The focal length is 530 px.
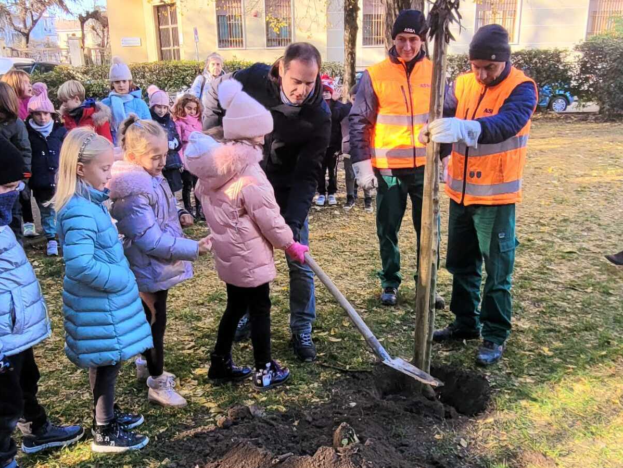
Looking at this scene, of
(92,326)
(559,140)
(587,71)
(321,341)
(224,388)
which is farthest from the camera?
(587,71)

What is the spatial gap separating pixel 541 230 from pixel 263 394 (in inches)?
175

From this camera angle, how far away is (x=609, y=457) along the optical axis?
2546mm

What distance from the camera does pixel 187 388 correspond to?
324cm

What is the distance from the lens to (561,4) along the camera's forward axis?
2211 centimetres

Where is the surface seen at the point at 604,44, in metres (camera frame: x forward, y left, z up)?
(15.44, -8.47, 5.49)

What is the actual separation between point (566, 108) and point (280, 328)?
16.0 m

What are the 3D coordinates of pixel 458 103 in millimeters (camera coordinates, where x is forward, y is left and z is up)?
(3522, -973, 857)

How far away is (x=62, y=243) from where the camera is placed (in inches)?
95.9

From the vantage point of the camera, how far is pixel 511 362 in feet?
11.3

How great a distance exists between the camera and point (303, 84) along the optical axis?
10.2 ft

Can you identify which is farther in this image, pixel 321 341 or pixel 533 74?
pixel 533 74

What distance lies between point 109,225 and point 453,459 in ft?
6.48

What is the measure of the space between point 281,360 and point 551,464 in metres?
1.71

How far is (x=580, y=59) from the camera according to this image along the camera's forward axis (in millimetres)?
16004

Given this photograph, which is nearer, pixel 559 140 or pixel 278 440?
pixel 278 440

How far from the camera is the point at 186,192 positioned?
718cm

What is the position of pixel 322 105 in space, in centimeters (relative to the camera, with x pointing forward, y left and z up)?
(336, -7, 81)

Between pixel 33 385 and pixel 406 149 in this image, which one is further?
pixel 406 149

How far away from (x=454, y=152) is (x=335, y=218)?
3.83m

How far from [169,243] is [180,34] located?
78.5 feet

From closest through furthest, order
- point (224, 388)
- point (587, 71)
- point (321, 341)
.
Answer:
point (224, 388)
point (321, 341)
point (587, 71)

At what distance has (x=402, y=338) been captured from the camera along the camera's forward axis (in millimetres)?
3823
